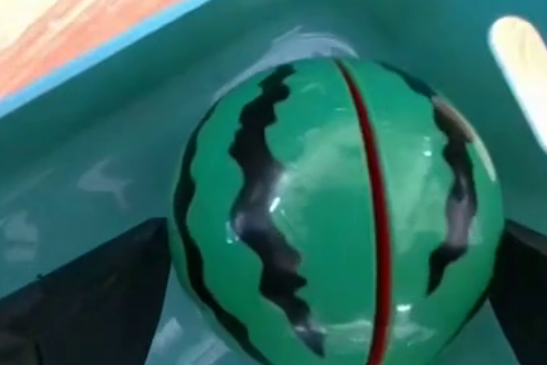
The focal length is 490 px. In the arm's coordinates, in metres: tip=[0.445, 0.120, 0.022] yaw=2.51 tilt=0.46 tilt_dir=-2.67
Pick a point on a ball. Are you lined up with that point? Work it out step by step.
Ball: at (336, 213)
Going straight down, the gripper lands at: (323, 235)
Offset right in the picture ≈ -0.008 m, ignoring height (the point only appears right of the landing spot because of the viewpoint)
Offset up in the picture ≈ 0.008 m
Picture right, in the arm's axes = (cos(yaw), sin(yaw)) = (cos(2.51), sin(2.51)) = (-0.807, 0.590)
Picture up, in the arm's axes = (-sin(yaw), cos(yaw)) = (-0.590, -0.807)
Move = offset right × picture right + offset up × picture up = -0.008 × (-0.807, 0.590) + 0.008 × (-0.590, -0.807) = (0.002, -0.011) m
Goal = tip + move = (0.445, 0.120) + (0.002, -0.011) = (0.447, 0.109) m
Distance to move = √(0.002² + (-0.011)²) = 0.011 m
Lined up (within 0.02 m)? 0.011 < 0.02, so yes
